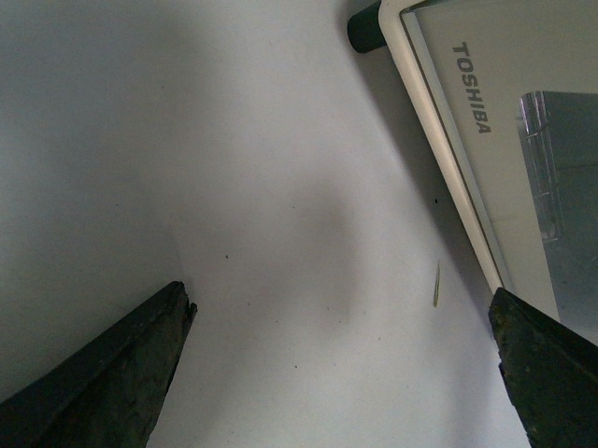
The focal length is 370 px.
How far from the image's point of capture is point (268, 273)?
127 millimetres

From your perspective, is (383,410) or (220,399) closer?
(220,399)

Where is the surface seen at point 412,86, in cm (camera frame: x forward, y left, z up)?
(15.4, -4.7, 6.0)

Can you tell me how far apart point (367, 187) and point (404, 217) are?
0.043 metres

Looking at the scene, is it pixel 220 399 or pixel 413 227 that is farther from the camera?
pixel 413 227

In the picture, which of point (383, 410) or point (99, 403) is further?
point (383, 410)

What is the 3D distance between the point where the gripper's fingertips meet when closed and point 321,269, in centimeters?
5.0

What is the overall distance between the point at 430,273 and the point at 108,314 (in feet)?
0.668

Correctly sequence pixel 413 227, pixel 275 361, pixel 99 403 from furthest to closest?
pixel 413 227 > pixel 275 361 > pixel 99 403

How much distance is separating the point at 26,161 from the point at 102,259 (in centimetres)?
2.6

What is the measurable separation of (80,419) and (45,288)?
32mm

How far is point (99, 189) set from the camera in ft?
0.287

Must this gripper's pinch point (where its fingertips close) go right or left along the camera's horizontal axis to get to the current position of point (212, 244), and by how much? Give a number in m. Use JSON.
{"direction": "left", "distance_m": 0.036}

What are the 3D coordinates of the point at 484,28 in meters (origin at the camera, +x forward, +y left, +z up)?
(0.127, -0.064, 0.069)

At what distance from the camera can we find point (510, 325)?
0.290ft

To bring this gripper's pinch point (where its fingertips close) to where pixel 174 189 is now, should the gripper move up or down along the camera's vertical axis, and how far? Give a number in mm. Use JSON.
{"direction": "up", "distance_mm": 29}

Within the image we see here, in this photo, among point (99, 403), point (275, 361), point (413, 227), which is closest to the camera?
point (99, 403)

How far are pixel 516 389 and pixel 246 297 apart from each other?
0.251ft

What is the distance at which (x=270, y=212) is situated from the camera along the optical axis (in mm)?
129

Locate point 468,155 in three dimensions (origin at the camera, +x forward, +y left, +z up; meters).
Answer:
(0.173, -0.079, 0.035)

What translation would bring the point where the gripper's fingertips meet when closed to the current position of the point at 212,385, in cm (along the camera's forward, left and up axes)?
(0.5, 3.5, -2.7)

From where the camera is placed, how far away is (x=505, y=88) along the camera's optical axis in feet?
0.459

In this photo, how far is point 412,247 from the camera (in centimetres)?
22.5

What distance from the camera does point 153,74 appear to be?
0.098 metres

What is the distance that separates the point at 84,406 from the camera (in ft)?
0.200

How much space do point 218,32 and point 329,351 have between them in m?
0.124

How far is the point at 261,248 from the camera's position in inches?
4.92
